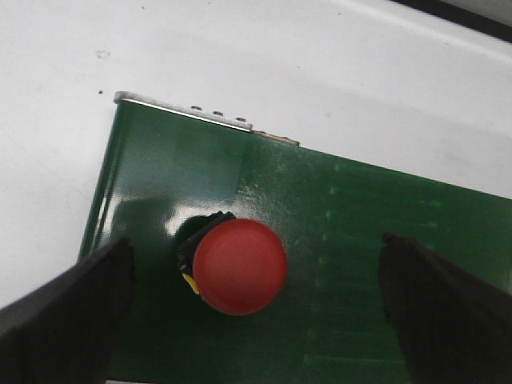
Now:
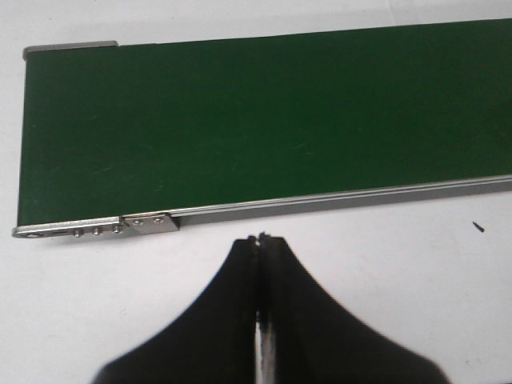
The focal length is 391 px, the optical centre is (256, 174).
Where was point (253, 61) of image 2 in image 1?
[406, 206]
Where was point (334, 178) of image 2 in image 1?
out of view
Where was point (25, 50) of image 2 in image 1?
[121, 94]
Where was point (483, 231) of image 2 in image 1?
out of view
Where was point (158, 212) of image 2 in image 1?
out of view
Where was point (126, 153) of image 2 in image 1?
hidden
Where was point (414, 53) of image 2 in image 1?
out of view
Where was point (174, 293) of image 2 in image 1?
out of view
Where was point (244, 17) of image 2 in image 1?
[377, 96]
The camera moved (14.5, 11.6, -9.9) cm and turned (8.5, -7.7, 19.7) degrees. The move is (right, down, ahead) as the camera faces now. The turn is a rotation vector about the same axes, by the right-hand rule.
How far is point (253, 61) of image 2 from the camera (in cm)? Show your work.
In image 1: (406, 206)
Lens distortion: small
With the camera's turn undone = (406, 206) rotated by (-8.5, 7.7, -19.7) degrees = (484, 202)
Parallax in x = 484 - 253 = 231 px
Pixels from centre = 484 - 256 = 228 px
Depth = (focal length · move right - pixels from centre · move ahead) / parallax = (391 · 14.5 - 228 · (-9.9)) / 231 = (5669.5 - (-2257.2)) / 231 = 7926.7 / 231 = 34.3 cm
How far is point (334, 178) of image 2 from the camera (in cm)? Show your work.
In image 1: out of view, so can't triangulate
Depth ≈ 31.4 cm
